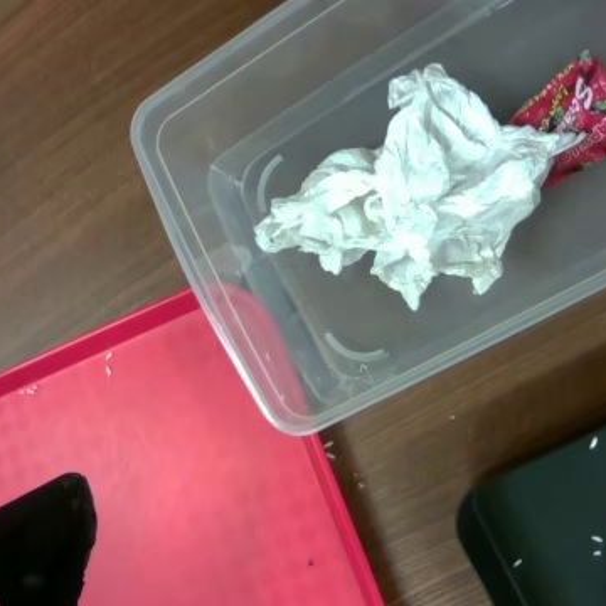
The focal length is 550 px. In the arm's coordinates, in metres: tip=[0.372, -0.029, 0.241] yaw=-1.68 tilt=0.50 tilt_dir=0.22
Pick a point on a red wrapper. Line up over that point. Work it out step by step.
Red wrapper: pixel (583, 103)
Going straight down, the gripper lands at: (427, 376)
Offset right in the image ≈ 0.089 m
Offset up in the image ≈ 0.157 m
Image right, in the arm's axes = (cos(yaw), sin(yaw)) = (cos(-1.68), sin(-1.68)) = (-0.109, -0.994)
Image up, in the arm's axes = (-sin(yaw), cos(yaw)) = (0.994, -0.109)
Move = offset right * image right + offset up * image up = 0.089 * (-0.109, -0.994) + 0.157 * (0.994, -0.109) = (0.146, -0.106) m
New position = tip + move = (0.372, -0.029) + (0.146, -0.106) = (0.518, -0.135) m
Distance to move = sqrt(0.146^2 + (-0.106)^2) = 0.180 m
Lined up before the move (within 0.02 m)? 0.180 >= 0.02, so no
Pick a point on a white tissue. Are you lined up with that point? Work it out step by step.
White tissue: pixel (425, 199)
Going straight down, the gripper lands at: (427, 376)
Offset right in the image ≈ 0.001 m
Offset up in the image ≈ 0.102 m
Image right, in the arm's axes = (cos(yaw), sin(yaw)) = (cos(-1.68), sin(-1.68)) = (-0.109, -0.994)
Image up, in the arm's axes = (-sin(yaw), cos(yaw)) = (0.994, -0.109)
Move = offset right * image right + offset up * image up = 0.001 * (-0.109, -0.994) + 0.102 * (0.994, -0.109) = (0.101, -0.012) m
New position = tip + move = (0.372, -0.029) + (0.101, -0.012) = (0.473, -0.041) m
Distance to move = sqrt(0.101^2 + (-0.012)^2) = 0.102 m
Lined up (within 0.02 m)? 0.102 >= 0.02, so no
